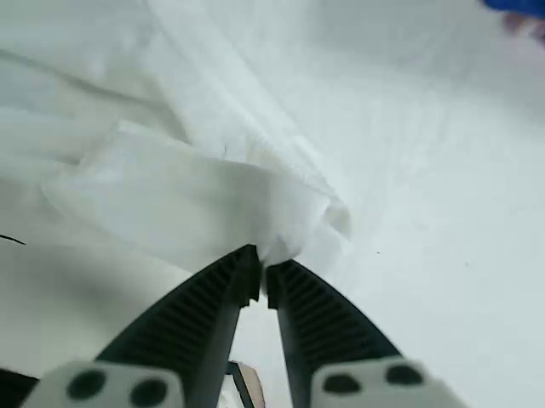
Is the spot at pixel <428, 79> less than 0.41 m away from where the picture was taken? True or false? True
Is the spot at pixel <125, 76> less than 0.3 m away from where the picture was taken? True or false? True
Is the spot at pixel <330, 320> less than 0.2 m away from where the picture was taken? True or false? True
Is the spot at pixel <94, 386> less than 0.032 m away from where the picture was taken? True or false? False
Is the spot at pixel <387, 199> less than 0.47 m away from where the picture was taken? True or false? True
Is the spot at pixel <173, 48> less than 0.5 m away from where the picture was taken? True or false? True
